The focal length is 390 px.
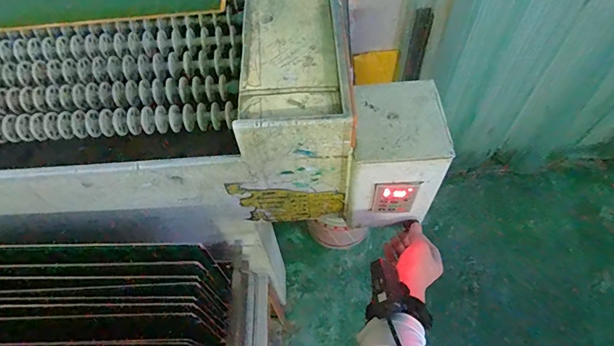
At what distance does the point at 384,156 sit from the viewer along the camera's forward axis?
0.49m

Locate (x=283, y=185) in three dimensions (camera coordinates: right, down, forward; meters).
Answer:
(-0.034, 0.018, 0.569)

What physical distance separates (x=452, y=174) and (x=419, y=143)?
4.293 ft

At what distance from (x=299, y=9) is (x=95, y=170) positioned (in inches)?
14.52

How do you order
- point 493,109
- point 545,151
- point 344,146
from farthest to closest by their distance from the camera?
point 545,151 → point 493,109 → point 344,146

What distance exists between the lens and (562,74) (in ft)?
4.12

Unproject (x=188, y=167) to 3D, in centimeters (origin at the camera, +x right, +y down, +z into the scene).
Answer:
(-15.9, -0.7, 52.4)

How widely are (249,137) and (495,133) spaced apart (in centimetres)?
129.8

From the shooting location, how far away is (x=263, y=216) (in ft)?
2.15

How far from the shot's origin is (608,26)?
1.10 metres

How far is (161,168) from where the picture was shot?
1.715ft

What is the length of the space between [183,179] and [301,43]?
0.25 m

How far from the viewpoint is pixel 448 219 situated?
1.69 meters

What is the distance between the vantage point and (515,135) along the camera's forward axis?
150.6 cm

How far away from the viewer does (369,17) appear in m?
1.05

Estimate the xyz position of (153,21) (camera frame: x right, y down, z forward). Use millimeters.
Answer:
(-266, -262, 675)

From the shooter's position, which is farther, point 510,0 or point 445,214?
point 445,214

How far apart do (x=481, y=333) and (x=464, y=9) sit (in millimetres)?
1007

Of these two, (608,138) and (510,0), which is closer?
(510,0)

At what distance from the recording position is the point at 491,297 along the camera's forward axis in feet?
4.50

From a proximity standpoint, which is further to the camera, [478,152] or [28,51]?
[478,152]

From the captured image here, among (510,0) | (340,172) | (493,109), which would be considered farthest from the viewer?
(493,109)

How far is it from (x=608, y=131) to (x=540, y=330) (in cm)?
96.5
